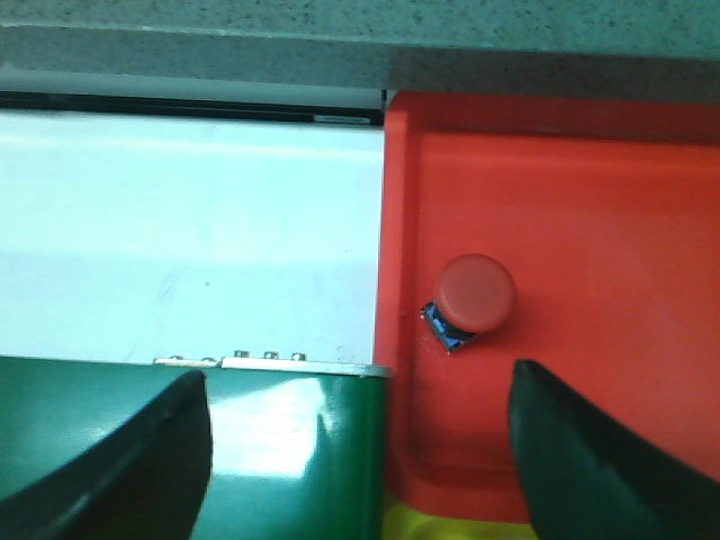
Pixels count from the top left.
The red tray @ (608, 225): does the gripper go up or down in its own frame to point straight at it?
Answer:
down
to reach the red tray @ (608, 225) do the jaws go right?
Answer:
yes
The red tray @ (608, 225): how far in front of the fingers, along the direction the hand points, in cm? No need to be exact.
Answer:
24cm
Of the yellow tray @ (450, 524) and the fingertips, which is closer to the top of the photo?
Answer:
the fingertips
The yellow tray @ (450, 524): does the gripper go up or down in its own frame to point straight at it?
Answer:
down
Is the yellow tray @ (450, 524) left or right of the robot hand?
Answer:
right
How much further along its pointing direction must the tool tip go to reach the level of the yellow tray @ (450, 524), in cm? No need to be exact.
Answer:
11cm
